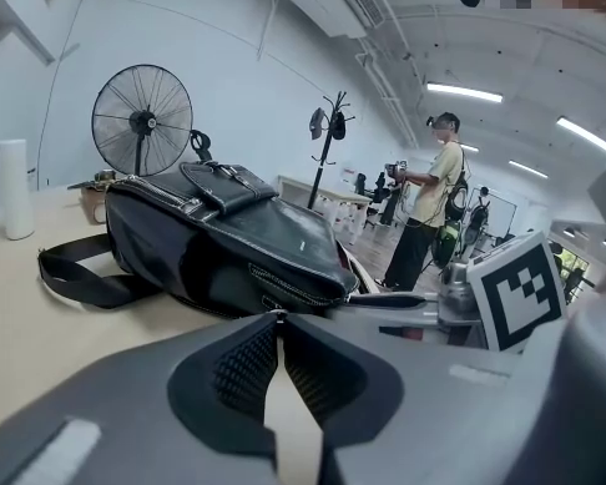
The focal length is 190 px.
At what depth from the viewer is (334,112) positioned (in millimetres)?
1527

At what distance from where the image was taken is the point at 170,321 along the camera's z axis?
0.548 ft

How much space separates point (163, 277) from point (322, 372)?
0.165 metres

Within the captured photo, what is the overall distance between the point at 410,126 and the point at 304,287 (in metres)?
5.355

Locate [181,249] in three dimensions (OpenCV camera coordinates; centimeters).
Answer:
(-10.2, 0.8, 13.9)

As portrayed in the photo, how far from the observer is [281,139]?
204.8cm

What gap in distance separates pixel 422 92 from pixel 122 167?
4.644 m

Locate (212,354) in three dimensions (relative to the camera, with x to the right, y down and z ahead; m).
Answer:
(-0.033, 0.044, 0.062)

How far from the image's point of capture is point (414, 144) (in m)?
4.437

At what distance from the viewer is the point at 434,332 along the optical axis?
147mm

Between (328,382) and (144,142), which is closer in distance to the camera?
(328,382)

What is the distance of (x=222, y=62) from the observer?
3.823 feet

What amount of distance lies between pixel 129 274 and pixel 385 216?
13.822ft

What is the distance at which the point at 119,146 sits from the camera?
0.740m

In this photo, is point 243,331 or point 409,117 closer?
point 243,331

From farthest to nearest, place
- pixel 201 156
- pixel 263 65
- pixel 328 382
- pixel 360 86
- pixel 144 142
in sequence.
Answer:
pixel 360 86
pixel 263 65
pixel 201 156
pixel 144 142
pixel 328 382

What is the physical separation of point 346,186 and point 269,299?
370.6cm

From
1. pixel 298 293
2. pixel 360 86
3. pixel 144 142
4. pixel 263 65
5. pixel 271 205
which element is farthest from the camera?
pixel 360 86

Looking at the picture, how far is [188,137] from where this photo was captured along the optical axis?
1101 millimetres

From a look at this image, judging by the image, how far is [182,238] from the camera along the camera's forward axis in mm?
142

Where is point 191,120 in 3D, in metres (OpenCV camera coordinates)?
(-0.791, -0.885, 1.048)

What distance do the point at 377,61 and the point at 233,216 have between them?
376.4cm
